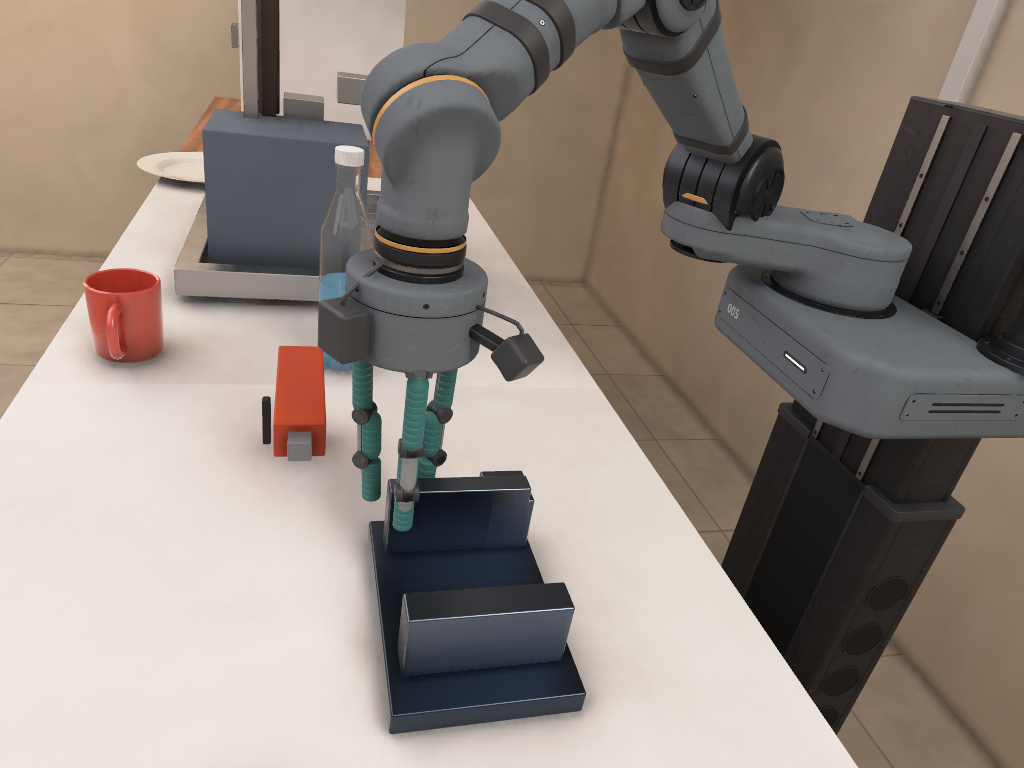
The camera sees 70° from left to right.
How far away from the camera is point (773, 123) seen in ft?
7.959

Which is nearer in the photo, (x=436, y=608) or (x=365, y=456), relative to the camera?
(x=436, y=608)

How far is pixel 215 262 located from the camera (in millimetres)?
1054

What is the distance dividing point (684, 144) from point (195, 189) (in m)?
1.129

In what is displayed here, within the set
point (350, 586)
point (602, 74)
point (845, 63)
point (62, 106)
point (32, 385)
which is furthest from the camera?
point (602, 74)

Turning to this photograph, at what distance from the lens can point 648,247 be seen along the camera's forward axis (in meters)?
3.292

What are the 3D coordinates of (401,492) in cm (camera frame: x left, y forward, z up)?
(8.5, 55.5, -8.3)

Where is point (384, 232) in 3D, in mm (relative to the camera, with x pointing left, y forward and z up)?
(85, 484, 101)

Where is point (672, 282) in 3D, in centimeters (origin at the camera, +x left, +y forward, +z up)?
(-68.1, 307.5, 43.1)

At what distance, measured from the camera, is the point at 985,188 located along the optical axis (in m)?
0.778

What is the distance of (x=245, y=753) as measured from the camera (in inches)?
18.26

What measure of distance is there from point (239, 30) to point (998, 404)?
78.01 inches

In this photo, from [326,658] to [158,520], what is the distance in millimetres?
216

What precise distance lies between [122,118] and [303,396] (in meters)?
3.074

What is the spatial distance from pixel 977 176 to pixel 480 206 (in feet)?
9.953

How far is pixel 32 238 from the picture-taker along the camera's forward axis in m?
3.248

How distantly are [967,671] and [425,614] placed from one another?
1.734m

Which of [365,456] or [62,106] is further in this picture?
[62,106]

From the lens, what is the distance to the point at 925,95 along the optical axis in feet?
6.017

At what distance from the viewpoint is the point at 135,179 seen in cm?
323.0

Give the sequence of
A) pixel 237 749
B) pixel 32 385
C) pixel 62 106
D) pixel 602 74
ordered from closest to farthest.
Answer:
pixel 237 749 < pixel 32 385 < pixel 62 106 < pixel 602 74

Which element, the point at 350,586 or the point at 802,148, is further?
the point at 802,148

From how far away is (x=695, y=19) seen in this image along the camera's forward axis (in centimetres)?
55.8
